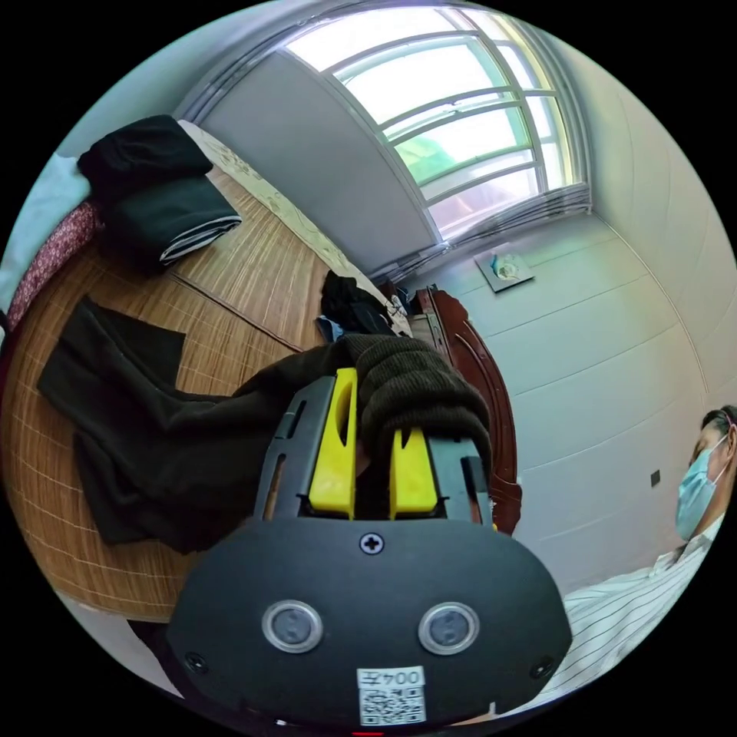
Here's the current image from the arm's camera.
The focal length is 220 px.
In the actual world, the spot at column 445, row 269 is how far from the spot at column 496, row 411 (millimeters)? ~1928 millimeters
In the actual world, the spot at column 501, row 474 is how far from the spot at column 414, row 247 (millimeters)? ~2551 millimeters
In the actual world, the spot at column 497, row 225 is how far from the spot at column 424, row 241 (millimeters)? ~938 millimeters
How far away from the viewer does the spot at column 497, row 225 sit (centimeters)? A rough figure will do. ~195 centimeters
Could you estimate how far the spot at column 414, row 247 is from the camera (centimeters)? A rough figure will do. ~232 centimeters
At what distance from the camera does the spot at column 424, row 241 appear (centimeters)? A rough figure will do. ~226 centimeters
